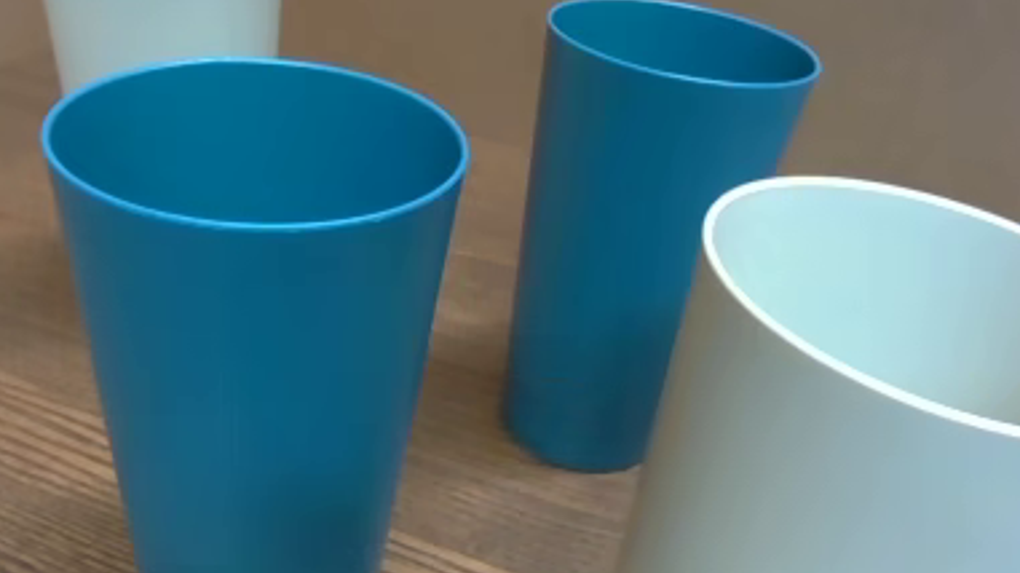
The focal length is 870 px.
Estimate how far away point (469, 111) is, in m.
0.62
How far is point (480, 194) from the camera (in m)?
0.55
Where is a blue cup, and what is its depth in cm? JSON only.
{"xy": [258, 175], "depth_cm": 23.7}
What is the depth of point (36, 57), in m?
0.65
